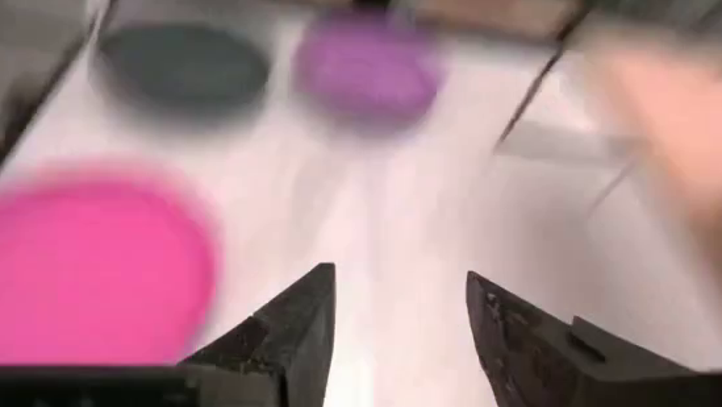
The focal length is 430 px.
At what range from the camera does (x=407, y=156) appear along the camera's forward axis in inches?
19.47

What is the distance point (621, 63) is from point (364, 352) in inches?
14.49

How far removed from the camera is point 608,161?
566mm

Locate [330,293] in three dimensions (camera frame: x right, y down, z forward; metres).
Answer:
(-0.006, 0.019, 0.090)

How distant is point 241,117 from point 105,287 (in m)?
0.23

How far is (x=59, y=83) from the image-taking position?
0.46 meters

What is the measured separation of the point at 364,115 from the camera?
51.3 centimetres

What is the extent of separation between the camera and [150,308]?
320mm

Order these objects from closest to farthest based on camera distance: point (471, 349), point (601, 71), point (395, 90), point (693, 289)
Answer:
point (471, 349) → point (601, 71) → point (693, 289) → point (395, 90)

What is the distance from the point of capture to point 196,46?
0.54 meters

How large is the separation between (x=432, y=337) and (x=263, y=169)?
0.765ft

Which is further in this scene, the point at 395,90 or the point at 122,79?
the point at 395,90

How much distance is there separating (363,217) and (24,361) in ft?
0.94

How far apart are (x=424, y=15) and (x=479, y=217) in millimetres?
408

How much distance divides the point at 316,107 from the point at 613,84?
0.31 metres

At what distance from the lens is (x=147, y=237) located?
35.5cm

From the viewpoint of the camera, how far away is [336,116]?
1.693 feet

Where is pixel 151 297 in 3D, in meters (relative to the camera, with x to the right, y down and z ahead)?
(-0.162, 0.072, 0.326)

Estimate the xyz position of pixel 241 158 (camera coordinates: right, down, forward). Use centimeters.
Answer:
(-12.5, -4.7, 44.3)

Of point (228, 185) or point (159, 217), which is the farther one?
point (228, 185)

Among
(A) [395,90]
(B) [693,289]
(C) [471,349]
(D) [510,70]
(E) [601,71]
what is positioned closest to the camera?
(C) [471,349]

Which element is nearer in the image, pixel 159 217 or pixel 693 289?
pixel 159 217

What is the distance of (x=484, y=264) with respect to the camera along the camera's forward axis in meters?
0.42
